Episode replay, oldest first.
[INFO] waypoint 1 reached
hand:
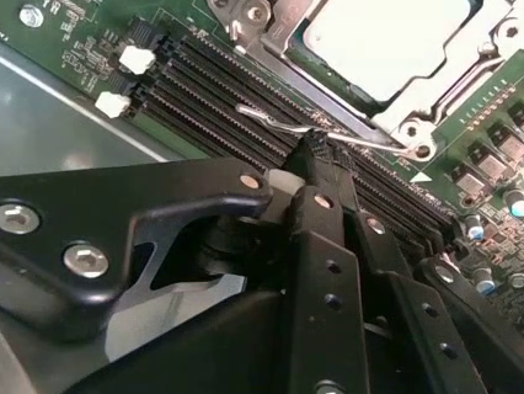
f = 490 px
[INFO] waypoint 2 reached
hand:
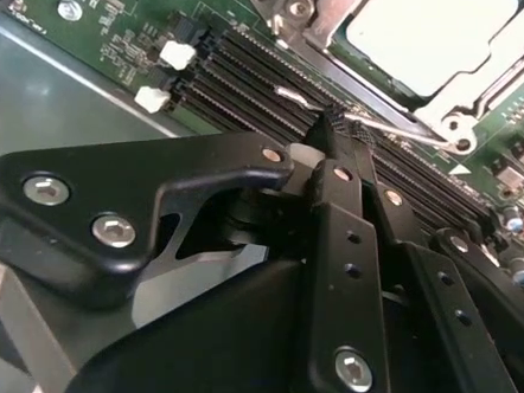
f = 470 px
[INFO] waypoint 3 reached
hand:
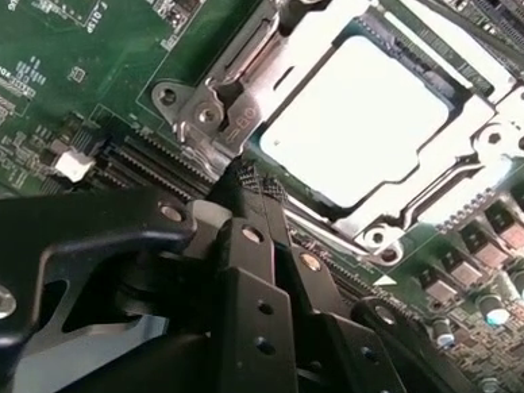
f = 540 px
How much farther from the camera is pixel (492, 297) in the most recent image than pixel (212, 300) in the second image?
12.5 centimeters

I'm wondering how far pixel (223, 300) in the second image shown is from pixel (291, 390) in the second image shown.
1.7 centimeters

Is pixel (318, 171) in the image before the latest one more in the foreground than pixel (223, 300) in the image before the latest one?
no

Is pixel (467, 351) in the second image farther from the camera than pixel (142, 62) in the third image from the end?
no

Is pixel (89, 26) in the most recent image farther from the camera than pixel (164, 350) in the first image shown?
yes

